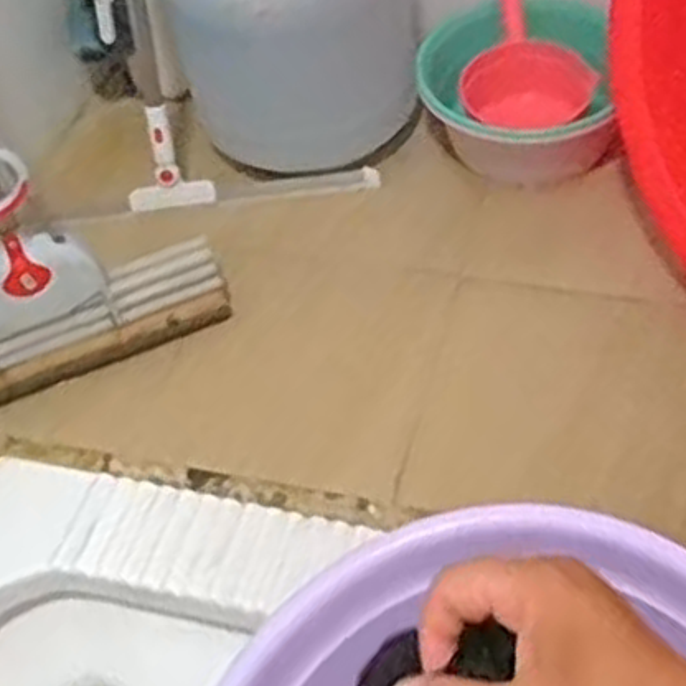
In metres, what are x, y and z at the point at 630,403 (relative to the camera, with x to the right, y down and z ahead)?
(0.301, 0.061, 1.082)

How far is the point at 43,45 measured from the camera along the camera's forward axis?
137.6 centimetres

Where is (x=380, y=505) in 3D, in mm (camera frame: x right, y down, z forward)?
(41, 157, 1095)

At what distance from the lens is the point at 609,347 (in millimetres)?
1115

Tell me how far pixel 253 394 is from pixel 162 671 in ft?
0.973

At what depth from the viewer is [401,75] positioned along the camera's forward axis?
1312 mm

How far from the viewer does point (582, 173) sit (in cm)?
126.7

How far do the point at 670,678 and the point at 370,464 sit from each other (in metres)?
0.731

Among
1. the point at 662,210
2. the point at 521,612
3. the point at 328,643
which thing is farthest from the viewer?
the point at 662,210

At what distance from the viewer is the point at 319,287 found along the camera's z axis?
1.240 metres

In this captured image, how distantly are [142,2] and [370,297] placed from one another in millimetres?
471

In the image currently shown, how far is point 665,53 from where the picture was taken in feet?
3.369

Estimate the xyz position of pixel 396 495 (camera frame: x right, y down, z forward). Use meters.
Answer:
(0.058, 0.148, 1.096)

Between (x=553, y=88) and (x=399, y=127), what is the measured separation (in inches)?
8.18

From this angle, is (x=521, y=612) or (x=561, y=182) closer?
(x=521, y=612)

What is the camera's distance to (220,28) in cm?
125.4

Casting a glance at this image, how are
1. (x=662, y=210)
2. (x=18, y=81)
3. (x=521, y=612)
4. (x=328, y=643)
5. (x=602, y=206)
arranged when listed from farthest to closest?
(x=18, y=81) > (x=602, y=206) > (x=662, y=210) > (x=328, y=643) > (x=521, y=612)

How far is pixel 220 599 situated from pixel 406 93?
0.642 meters

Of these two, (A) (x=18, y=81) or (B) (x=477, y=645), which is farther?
(A) (x=18, y=81)

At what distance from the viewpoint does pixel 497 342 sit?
45.13 inches

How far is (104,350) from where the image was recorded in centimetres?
122.7

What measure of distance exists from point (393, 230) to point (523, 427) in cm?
31.6

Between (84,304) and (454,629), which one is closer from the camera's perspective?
(454,629)
